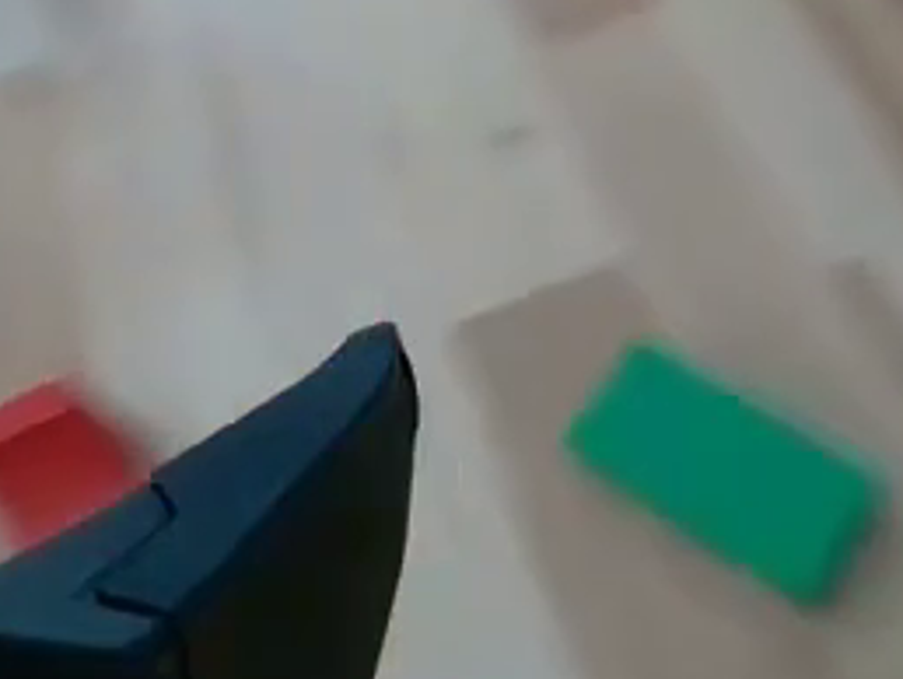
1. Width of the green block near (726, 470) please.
0.030 meters, roughly.
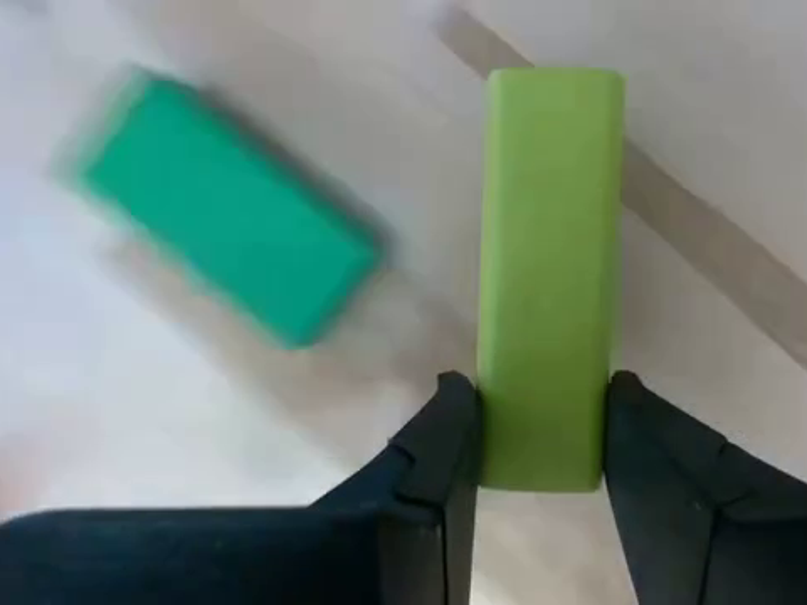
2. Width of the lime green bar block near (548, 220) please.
0.024 meters, roughly.
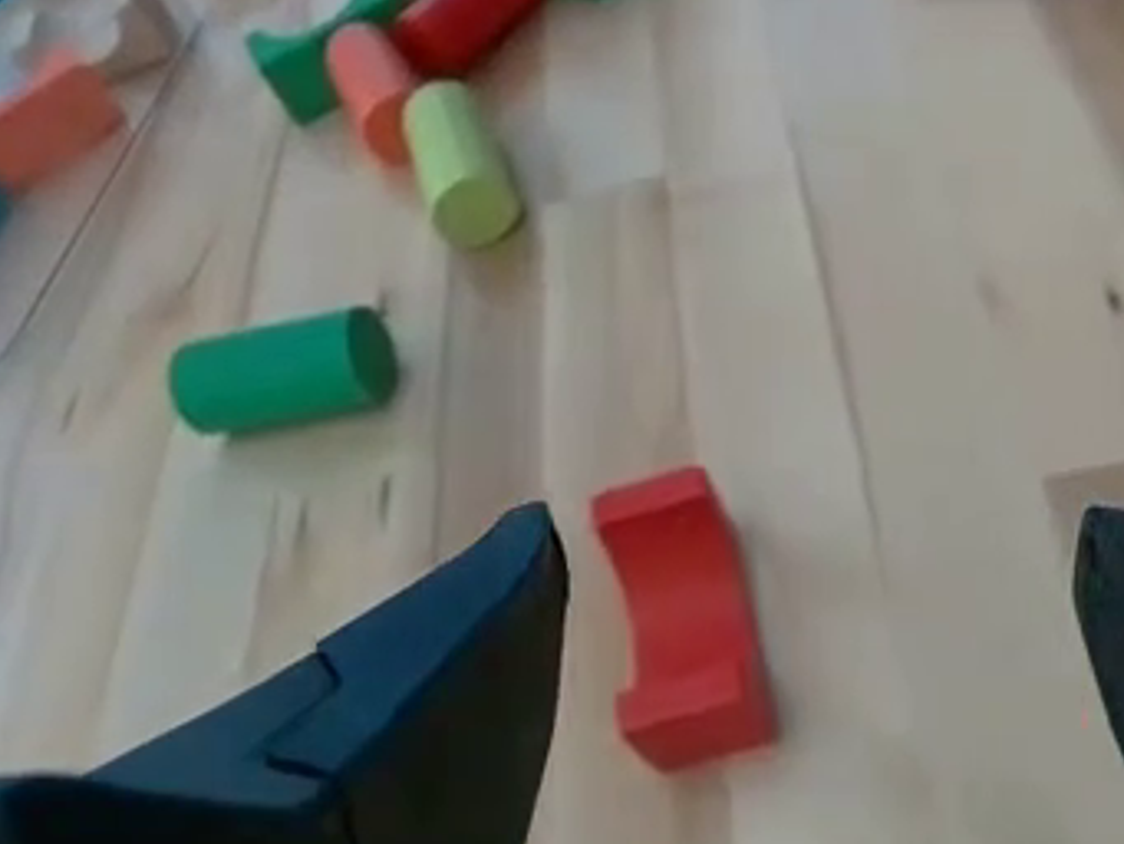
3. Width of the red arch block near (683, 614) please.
0.031 meters, roughly.
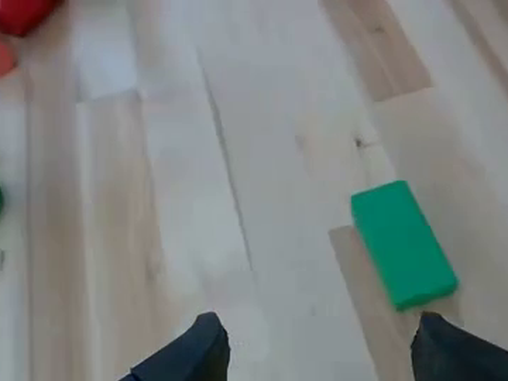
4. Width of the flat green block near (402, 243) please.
0.032 meters, roughly.
